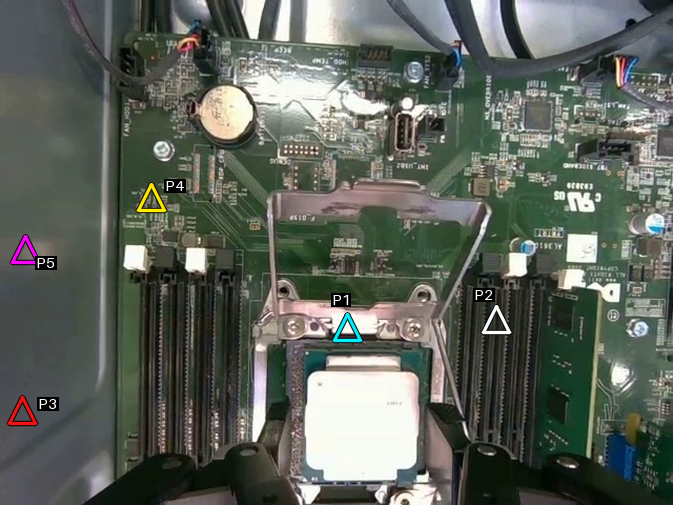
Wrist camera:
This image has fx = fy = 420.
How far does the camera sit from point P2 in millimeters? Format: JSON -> {"estimate_mm": 170}
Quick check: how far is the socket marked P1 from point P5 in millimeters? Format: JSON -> {"estimate_mm": 106}
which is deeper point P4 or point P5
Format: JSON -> {"estimate": "point P4"}
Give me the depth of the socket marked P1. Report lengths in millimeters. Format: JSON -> {"estimate_mm": 162}
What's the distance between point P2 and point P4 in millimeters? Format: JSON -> {"estimate_mm": 146}
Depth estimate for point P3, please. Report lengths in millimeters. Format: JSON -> {"estimate_mm": 113}
